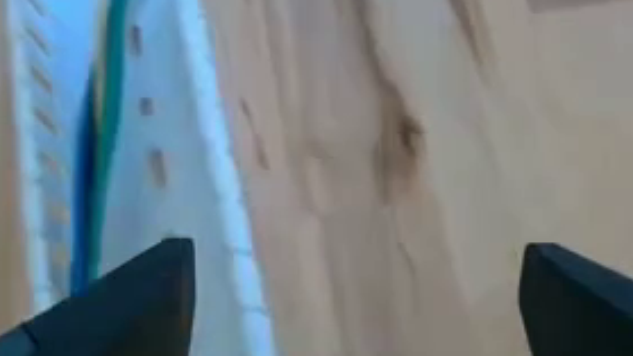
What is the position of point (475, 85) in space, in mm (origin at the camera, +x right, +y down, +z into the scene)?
(51, -30, 238)

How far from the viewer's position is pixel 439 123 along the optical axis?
0.234 m

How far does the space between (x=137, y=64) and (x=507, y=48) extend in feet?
0.403

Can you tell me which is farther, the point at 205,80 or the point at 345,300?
the point at 205,80

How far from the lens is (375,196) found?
22.7cm

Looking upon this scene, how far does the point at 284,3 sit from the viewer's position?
251mm

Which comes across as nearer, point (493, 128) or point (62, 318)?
point (62, 318)

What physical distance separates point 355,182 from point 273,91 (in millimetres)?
41

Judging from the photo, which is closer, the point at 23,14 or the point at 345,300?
the point at 345,300

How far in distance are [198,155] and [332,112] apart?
0.045 metres

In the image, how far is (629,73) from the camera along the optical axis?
0.778 ft

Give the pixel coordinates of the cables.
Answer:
[110,32]

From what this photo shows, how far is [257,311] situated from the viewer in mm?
216

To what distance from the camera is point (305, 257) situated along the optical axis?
22.1 cm

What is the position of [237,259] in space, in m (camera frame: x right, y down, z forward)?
(-0.024, 0.024, 0.221)

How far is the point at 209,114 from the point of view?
23.7cm

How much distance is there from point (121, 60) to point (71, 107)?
2.3 cm

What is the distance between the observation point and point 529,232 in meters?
0.221
